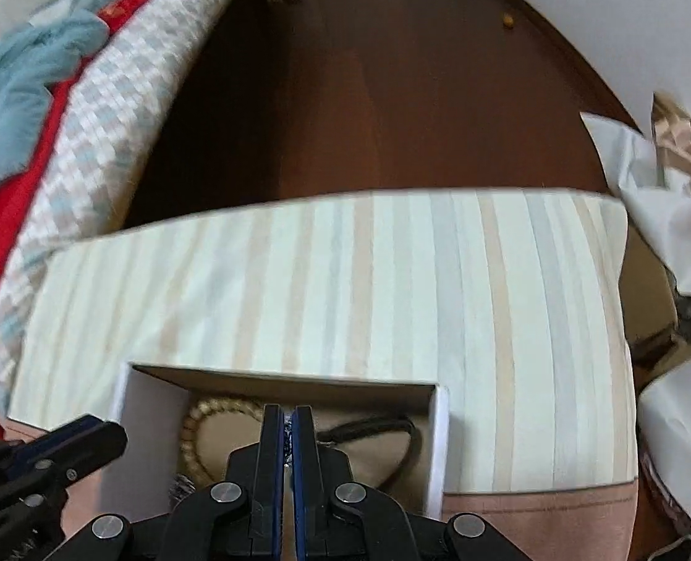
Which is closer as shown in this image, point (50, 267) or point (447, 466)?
point (447, 466)

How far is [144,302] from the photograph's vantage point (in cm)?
29.8

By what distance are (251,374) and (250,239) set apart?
147 mm

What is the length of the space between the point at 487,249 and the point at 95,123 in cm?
57.0

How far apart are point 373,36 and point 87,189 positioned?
4.013 feet

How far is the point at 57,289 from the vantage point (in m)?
0.34

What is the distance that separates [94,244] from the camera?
35.3 centimetres

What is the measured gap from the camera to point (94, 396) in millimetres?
257

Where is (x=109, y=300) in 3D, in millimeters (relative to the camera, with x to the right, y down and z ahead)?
(-221, 15, 310)

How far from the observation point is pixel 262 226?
1.004 ft

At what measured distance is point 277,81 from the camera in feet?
3.89

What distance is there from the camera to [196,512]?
6.3 centimetres

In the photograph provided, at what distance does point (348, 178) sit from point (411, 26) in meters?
0.84

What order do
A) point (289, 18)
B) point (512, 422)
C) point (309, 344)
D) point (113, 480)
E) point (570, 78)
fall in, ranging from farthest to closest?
point (289, 18) → point (570, 78) → point (309, 344) → point (512, 422) → point (113, 480)

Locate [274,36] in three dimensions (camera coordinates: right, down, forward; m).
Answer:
(-0.260, -1.061, 1.382)

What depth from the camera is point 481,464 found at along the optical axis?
0.20m

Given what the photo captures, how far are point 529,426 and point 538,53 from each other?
1.35 m

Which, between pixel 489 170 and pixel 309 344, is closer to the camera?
pixel 309 344

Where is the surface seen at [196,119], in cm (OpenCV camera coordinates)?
(-49.7, -58.0, 118.4)

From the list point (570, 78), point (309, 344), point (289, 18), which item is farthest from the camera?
point (289, 18)

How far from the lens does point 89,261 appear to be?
34.4cm

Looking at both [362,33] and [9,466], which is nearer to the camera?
[9,466]

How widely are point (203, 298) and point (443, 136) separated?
83.1cm
